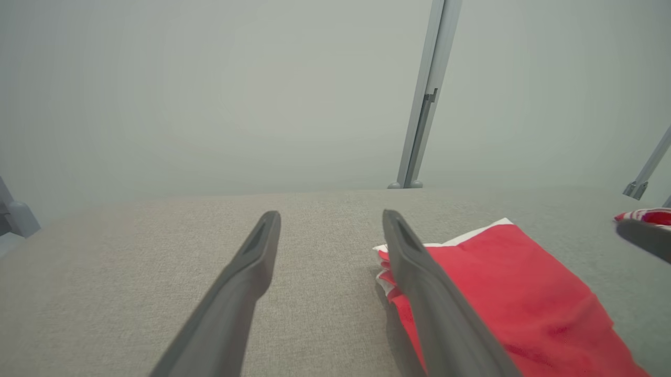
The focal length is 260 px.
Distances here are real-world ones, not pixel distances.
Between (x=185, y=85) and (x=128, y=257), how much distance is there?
0.43 metres

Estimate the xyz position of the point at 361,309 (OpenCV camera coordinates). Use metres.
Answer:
(0.023, 0.095, 0.218)

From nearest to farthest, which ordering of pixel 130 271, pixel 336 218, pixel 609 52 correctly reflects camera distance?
pixel 130 271, pixel 336 218, pixel 609 52

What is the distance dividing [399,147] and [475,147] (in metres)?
0.25

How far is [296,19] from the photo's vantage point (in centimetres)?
53.1

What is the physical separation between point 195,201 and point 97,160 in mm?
405

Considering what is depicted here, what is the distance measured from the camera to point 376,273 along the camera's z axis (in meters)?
0.25

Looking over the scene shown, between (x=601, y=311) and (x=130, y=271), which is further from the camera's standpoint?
(x=130, y=271)

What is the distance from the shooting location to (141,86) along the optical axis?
1.728 feet

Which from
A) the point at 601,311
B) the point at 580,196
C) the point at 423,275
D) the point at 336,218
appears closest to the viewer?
the point at 423,275

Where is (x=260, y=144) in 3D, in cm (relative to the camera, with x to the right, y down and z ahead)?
(-18.3, -13.6, 63.6)

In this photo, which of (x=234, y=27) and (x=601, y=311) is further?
(x=234, y=27)

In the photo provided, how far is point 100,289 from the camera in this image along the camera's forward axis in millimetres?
225

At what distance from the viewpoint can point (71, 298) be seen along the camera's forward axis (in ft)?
0.71

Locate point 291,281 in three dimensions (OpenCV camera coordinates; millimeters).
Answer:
(-40, 78, 242)

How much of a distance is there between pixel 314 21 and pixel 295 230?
0.47m

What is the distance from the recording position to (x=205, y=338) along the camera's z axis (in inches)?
2.25

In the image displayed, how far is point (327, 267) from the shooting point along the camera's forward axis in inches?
10.18

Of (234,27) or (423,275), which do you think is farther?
(234,27)

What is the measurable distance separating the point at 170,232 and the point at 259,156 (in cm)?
37.7

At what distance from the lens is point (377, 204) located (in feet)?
1.26

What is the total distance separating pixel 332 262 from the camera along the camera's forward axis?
266 mm

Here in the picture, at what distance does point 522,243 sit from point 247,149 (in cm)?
58.2
